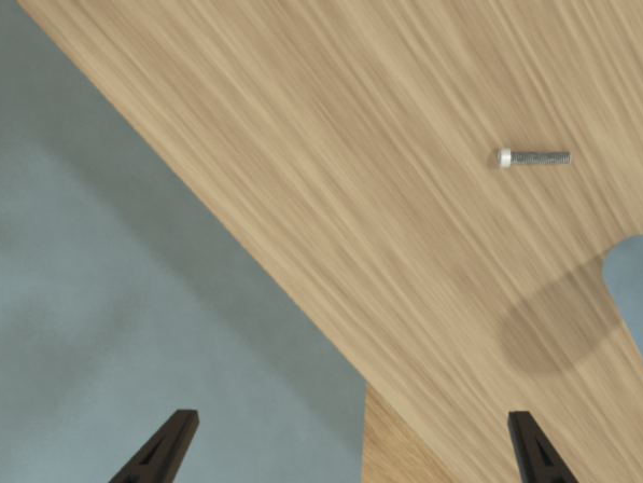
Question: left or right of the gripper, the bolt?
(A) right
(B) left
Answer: (A)

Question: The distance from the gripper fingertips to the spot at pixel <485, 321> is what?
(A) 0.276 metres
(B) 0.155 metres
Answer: (A)

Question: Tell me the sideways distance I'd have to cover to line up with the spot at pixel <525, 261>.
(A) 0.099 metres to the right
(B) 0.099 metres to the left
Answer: (A)

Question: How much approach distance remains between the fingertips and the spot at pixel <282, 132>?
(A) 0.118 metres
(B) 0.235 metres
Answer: (B)

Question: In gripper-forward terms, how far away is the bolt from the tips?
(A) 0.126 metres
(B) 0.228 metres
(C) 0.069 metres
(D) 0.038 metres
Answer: (B)

